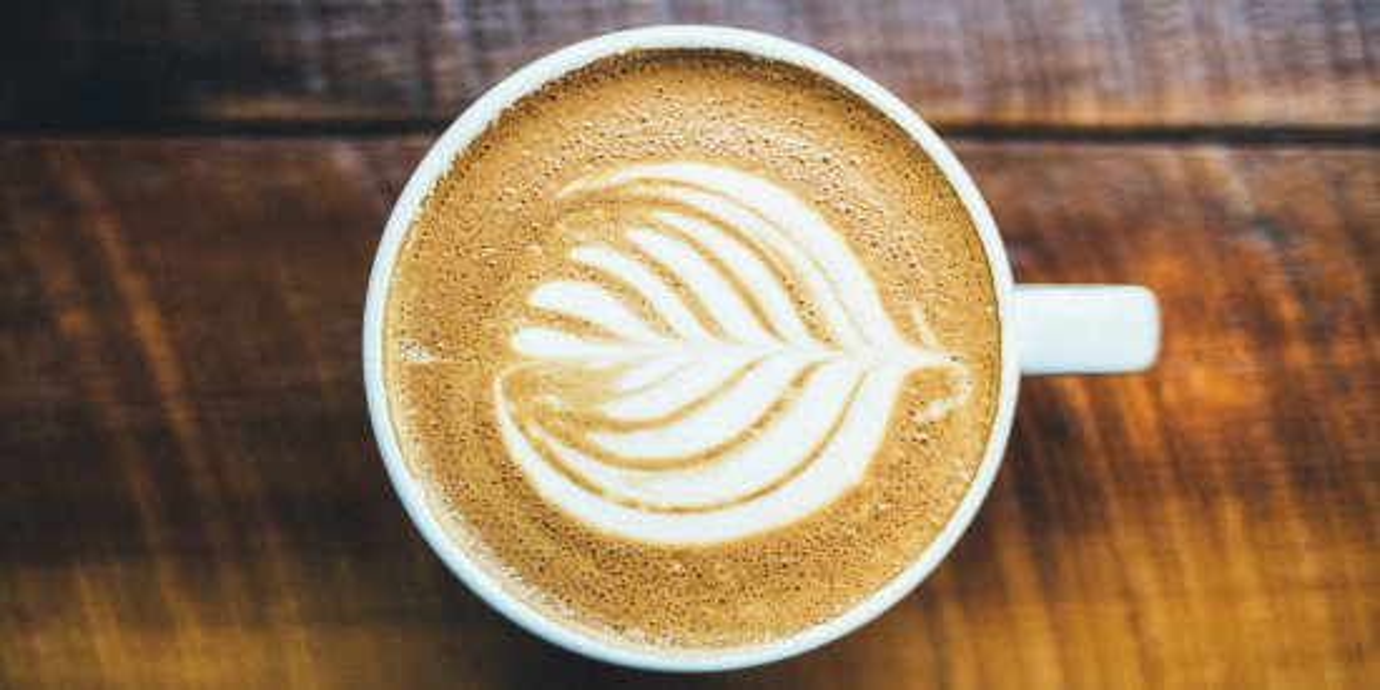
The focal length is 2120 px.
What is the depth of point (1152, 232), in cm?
38.4
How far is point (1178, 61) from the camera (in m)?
0.39
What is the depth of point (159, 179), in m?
0.38
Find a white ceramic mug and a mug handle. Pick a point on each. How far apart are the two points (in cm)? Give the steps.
White ceramic mug: pixel (1019, 312), depth ≈ 33.5 cm
Mug handle: pixel (1087, 329), depth ≈ 33.5 cm
Gap across the image ≈ 1.1 cm
Depth gap = 33.5 − 33.5 = 0.0 cm
Distance = √(gap across the image² + depth gap²) = √(1.1² + 0.0²) = 1.1 cm
